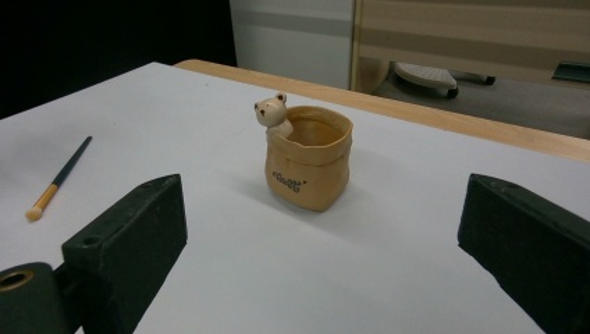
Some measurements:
(1) distance from camera to the tan bear-topped pouch? (in centimetres)
Solution: 26.2 centimeters
(2) How wide should I open the fingers to get around the tan bear-topped pouch? (in centimetres)
Solution: 7.2 centimeters
